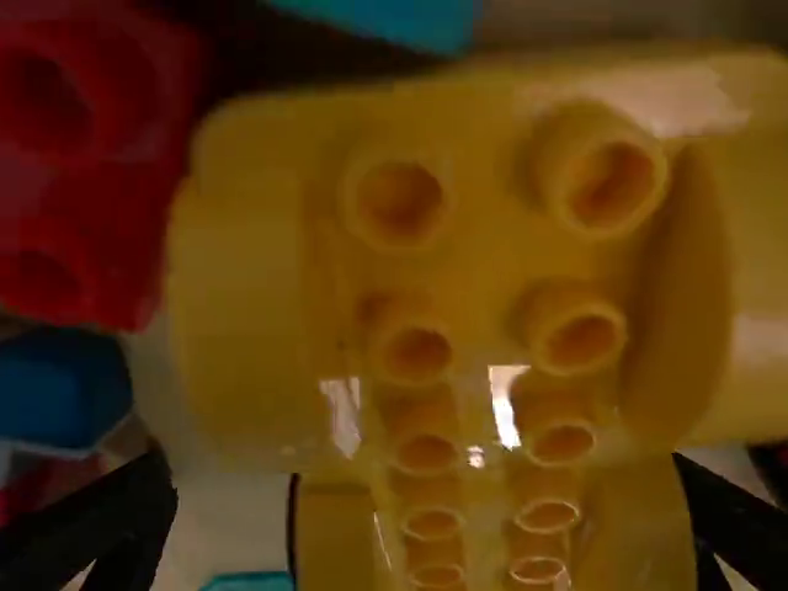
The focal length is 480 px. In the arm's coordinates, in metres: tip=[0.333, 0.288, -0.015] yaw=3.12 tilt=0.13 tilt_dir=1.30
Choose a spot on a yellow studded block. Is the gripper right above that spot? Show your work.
Yellow studded block: pixel (493, 265)
Going straight down, the gripper lands at: (407, 474)
Error right in the image ~ 0.010 m
Error up in the image ~ 0.057 m
Image right, in the arm's axes = (cos(yaw), sin(yaw)) = (cos(3.12), sin(3.12)) = (-1.000, 0.022)
Image up, in the arm's axes = (-sin(yaw), cos(yaw)) = (-0.022, -1.000)
Move = error right * image right + error up * image up = 0.010 * (-1.000, 0.022) + 0.057 * (-0.022, -1.000) = (-0.011, -0.057) m
Goal = tip + move = (0.333, 0.288) + (-0.011, -0.057) = (0.322, 0.231) m
Distance to move = sqrt((-0.011)**2 + (-0.057)**2) = 0.058 m
Lined up (within 0.02 m)? 0.058 >= 0.02, so no
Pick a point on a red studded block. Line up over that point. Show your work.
Red studded block: pixel (92, 148)
Going straight down, the gripper lands at: (407, 474)
Error right in the image ~ -0.027 m
Error up in the image ~ 0.069 m
Image right, in the arm's axes = (cos(yaw), sin(yaw)) = (cos(3.12), sin(3.12)) = (-1.000, 0.022)
Image up, in the arm's axes = (-sin(yaw), cos(yaw)) = (-0.022, -1.000)
Move = error right * image right + error up * image up = -0.027 * (-1.000, 0.022) + 0.069 * (-0.022, -1.000) = (0.025, -0.070) m
Goal = tip + move = (0.333, 0.288) + (0.025, -0.070) = (0.358, 0.218) m
Distance to move = sqrt(0.025**2 + (-0.070)**2) = 0.074 m
Lined up to begin with (within 0.02 m)? 0.074 >= 0.02, so no
